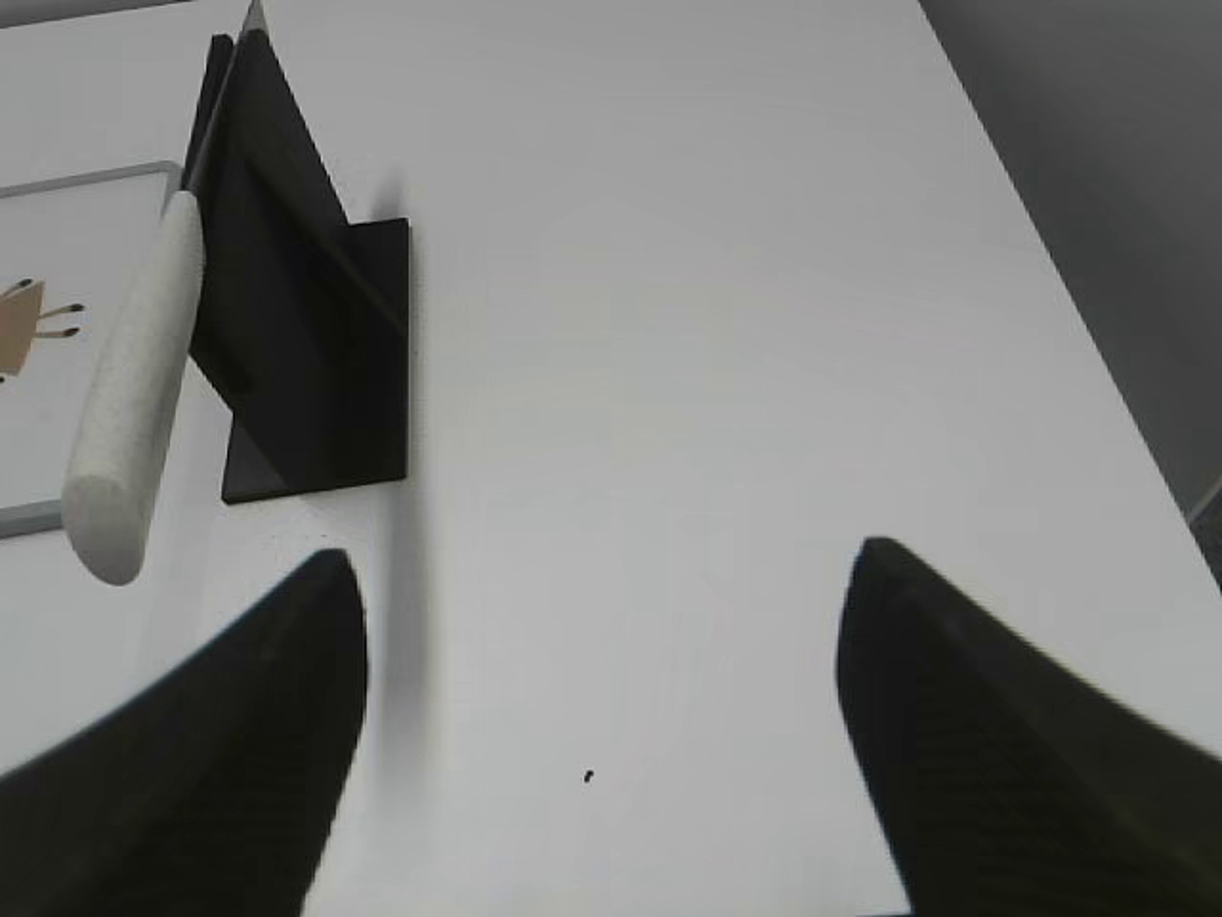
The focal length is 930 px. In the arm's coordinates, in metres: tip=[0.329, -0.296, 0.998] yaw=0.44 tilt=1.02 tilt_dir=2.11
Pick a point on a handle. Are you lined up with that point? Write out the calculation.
Handle: pixel (117, 463)
Going straight down, the gripper lands at: (703, 880)
Offset right in the picture ≈ -0.134 m
Offset up in the picture ≈ 0.080 m
Picture right, in the arm's axes = (cos(yaw), sin(yaw)) = (cos(0.44), sin(0.44)) = (0.905, 0.426)
Picture up, in the arm's axes = (-sin(yaw), cos(yaw)) = (-0.426, 0.905)
Move = offset right × picture right + offset up × picture up = -0.134 × (0.905, 0.426) + 0.080 × (-0.426, 0.905) = (-0.155, 0.015) m
Goal = tip + move = (0.329, -0.296) + (-0.155, 0.015) = (0.174, -0.281) m
Length of the move = √((-0.155)² + 0.015²) = 0.156 m
Lined up (within 0.02 m)? 0.156 ≥ 0.02, so no
